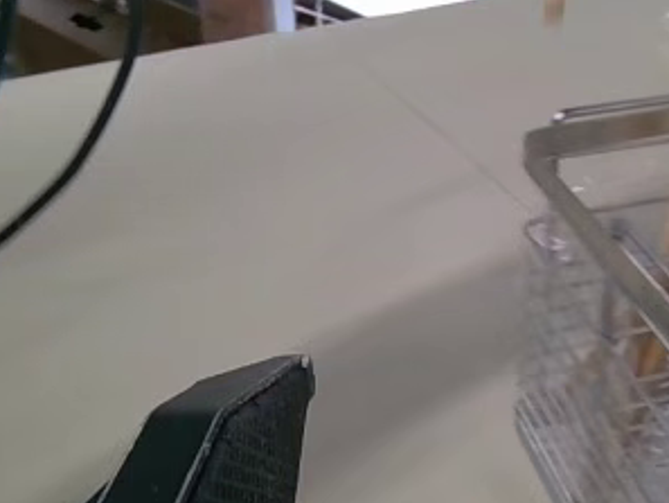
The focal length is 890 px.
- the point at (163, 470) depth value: 7cm
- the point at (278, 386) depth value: 9cm
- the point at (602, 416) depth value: 28cm
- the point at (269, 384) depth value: 9cm
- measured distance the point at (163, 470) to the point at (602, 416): 24cm
